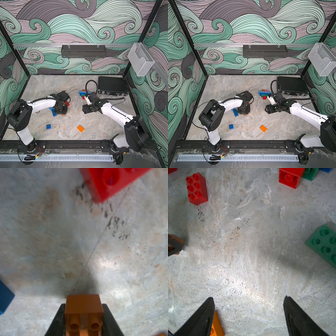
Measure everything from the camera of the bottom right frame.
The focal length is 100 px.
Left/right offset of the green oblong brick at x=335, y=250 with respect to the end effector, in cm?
11.8cm to the right.
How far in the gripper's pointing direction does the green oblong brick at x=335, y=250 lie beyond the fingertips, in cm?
5.7cm.
